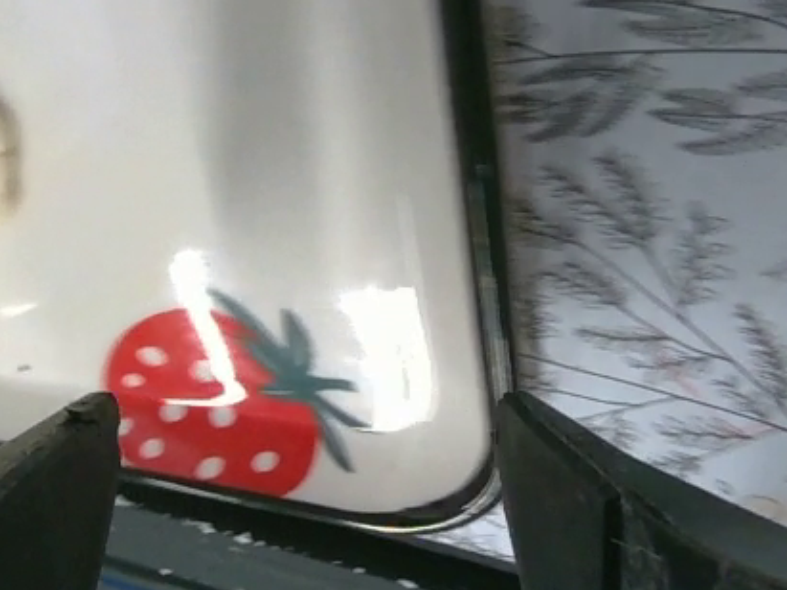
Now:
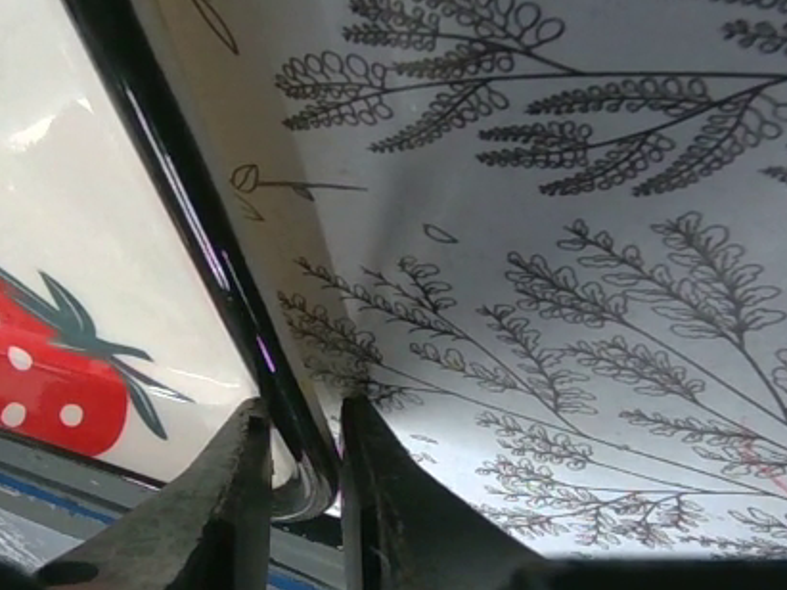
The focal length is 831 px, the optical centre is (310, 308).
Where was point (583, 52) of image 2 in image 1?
[552, 44]
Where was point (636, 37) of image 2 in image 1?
[579, 32]
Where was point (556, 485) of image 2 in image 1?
hidden
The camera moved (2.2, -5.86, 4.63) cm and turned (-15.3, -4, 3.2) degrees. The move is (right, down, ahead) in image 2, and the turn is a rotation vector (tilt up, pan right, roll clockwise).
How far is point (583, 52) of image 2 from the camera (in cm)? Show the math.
In image 1: (552, 44)
Lens distortion: small
Without the rotation = (552, 44) rotated by (15.3, 4, -3.2) degrees = (631, -259)
Disparity in y = -259 - 52 = -311 px
Pixels from centre = -259 - 308 = -567 px
Depth = (focal length * move down - pixels from centre * move ahead) / disparity = (831 * (-5.86) - (-567) * 4.63) / (-311) = (-4869.66 - (-2625.21)) / (-311) = -2244.45 / (-311) = 7.2 cm
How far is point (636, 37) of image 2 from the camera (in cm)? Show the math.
In image 1: (579, 32)
Lens distortion: small
Without the rotation = (579, 32) rotated by (15.3, 4, -3.2) degrees = (664, -278)
Disparity in y = -278 - 37 = -315 px
Pixels from centre = -278 - 308 = -586 px
Depth = (focal length * move down - pixels from centre * move ahead) / disparity = (831 * (-5.86) - (-586) * 4.63) / (-315) = (-4869.66 - (-2713.18)) / (-315) = -2156.48 / (-315) = 6.8 cm
